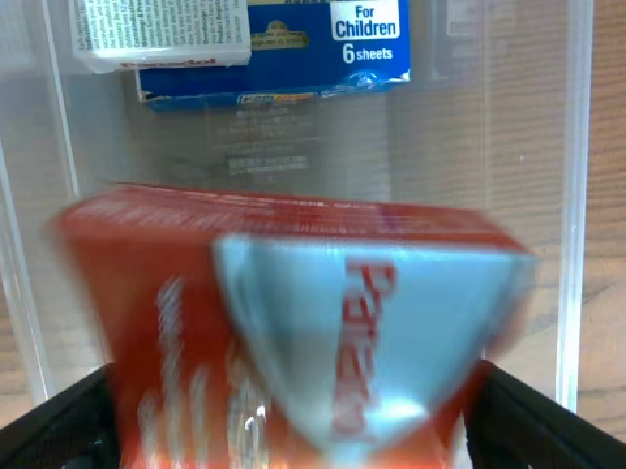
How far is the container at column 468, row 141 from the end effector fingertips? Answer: My estimate: 156 mm.
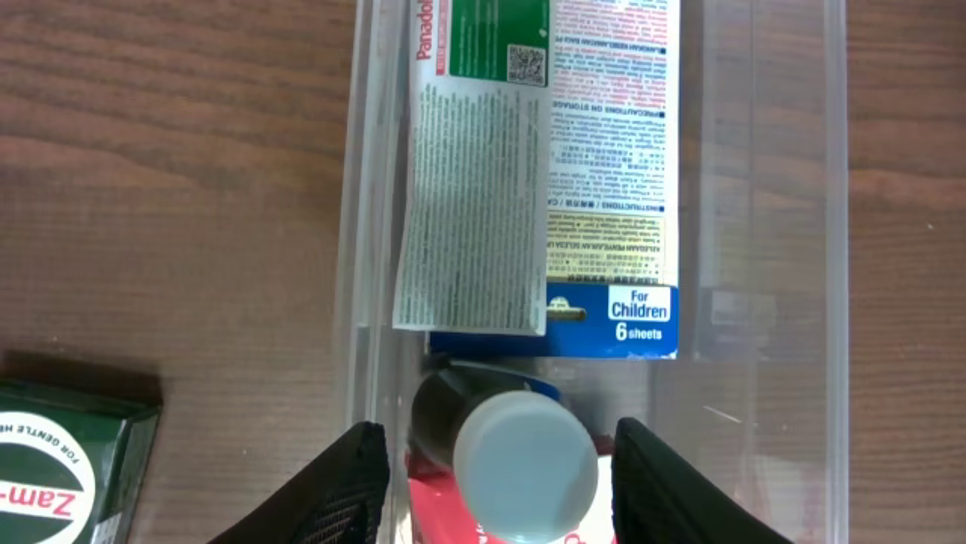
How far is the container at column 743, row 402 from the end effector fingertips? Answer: My estimate: 183 mm.
